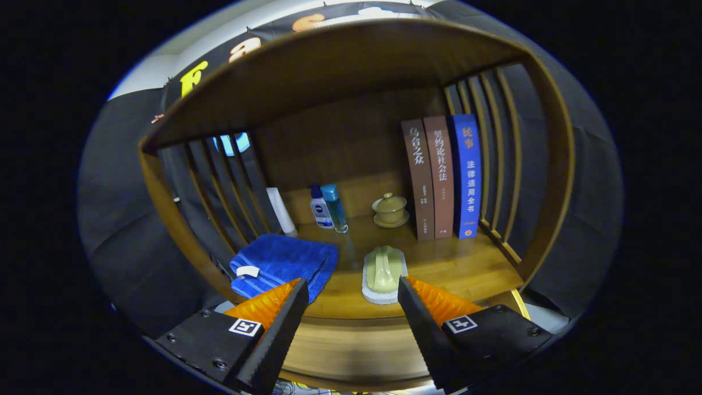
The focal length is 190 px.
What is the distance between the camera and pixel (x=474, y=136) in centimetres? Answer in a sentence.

The distance between the camera and pixel (x=474, y=136) comes out to 24.4 centimeters.

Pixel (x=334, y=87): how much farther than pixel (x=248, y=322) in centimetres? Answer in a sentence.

Seen from the camera, pixel (x=334, y=87) lies further off than pixel (x=248, y=322) by about 22.5 centimeters.

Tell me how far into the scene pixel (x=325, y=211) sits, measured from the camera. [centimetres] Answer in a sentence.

Relative to the camera, pixel (x=325, y=211) sits at a depth of 49.3 centimeters.

